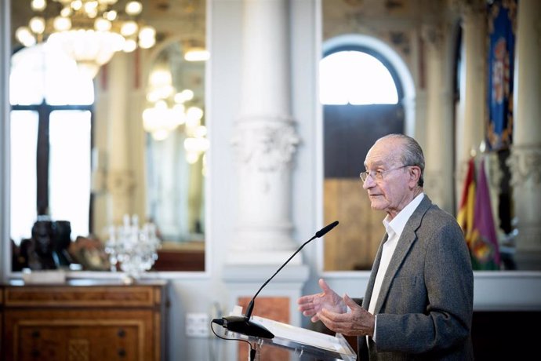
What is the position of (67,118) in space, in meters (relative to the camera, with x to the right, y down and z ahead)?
(-1.40, -0.43, 5.32)

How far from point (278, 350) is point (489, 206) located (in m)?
1.82

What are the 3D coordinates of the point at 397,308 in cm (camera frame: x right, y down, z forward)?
(39, 39, 235)

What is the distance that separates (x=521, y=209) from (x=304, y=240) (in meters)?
1.56

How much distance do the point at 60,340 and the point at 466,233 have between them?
2794 mm

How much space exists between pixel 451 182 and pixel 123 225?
2.26 metres

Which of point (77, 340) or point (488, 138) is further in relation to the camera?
point (488, 138)

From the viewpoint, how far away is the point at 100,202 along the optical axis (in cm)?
523

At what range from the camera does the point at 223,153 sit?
5.12 m

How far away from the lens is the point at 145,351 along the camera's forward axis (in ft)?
15.2

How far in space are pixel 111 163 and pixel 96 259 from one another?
651mm

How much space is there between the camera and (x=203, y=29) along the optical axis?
17.1ft

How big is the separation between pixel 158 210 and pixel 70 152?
729 millimetres

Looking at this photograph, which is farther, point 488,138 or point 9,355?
point 488,138

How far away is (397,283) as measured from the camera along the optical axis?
7.77 ft

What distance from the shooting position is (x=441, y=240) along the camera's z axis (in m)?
2.29

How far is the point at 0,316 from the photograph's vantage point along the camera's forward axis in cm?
470

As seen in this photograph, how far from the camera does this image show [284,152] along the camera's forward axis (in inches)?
196

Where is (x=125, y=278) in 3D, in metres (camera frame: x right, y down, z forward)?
(-0.91, 0.62, 4.84)

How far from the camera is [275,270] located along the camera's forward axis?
4.79 m
